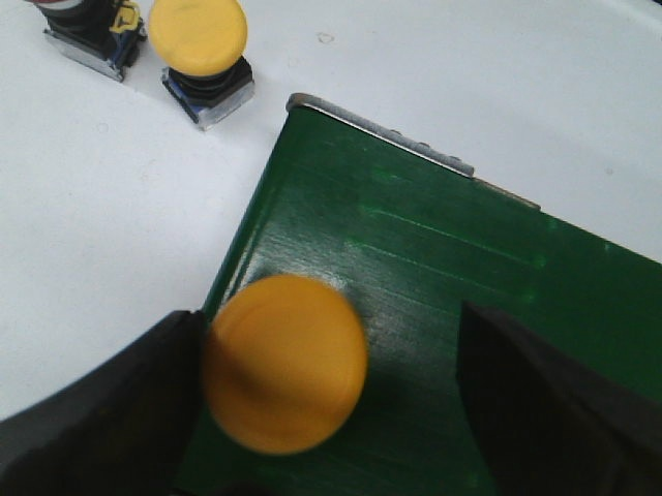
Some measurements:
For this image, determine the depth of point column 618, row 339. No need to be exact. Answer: Approx. 0.21 meters
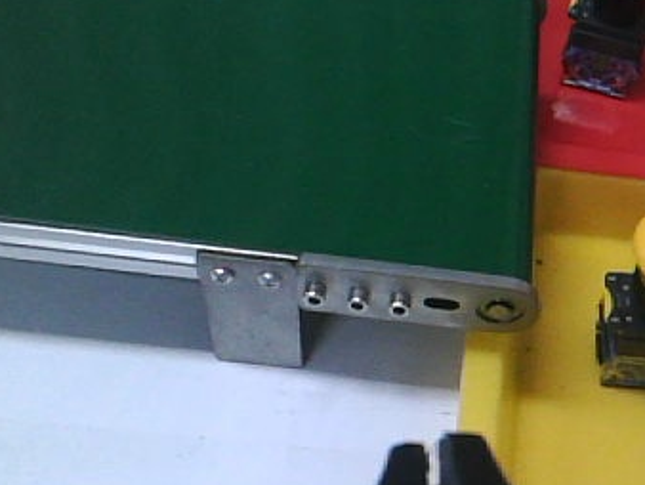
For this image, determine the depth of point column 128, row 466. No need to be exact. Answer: Approx. 0.34 meters
